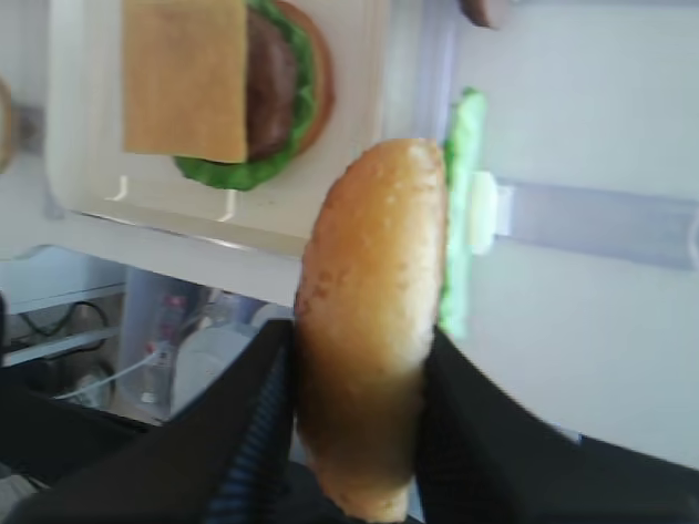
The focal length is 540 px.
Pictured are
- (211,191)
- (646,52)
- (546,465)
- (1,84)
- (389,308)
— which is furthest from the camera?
(1,84)

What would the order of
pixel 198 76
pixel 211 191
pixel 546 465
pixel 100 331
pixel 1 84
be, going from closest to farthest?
1. pixel 546 465
2. pixel 198 76
3. pixel 211 191
4. pixel 1 84
5. pixel 100 331

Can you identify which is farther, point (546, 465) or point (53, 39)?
point (53, 39)

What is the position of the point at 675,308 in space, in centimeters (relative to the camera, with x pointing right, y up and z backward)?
(16.5, -2.3, -27.7)

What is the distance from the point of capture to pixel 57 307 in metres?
1.556

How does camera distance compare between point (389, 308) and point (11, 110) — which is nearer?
point (389, 308)

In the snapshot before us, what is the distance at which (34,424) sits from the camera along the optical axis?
0.512 meters

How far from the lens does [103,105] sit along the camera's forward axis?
1.309ft

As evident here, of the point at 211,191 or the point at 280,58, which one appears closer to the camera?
the point at 280,58

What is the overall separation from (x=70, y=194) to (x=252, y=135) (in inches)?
7.18

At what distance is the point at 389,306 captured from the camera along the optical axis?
99 millimetres

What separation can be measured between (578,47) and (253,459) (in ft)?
0.910

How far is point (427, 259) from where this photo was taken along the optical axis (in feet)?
0.334

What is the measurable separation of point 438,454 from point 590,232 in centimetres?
23.3

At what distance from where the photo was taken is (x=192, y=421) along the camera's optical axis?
0.257 feet

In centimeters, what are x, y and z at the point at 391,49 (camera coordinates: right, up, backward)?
(2.5, 12.4, -31.2)

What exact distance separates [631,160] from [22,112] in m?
0.432

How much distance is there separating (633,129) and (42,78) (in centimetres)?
40.5

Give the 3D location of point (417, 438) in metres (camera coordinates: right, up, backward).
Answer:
(0.013, -0.034, -0.105)

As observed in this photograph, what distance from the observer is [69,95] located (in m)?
0.393

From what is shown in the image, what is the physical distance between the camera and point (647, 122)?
0.271 m

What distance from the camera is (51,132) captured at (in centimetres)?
39.1

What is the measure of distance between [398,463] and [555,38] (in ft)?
0.828
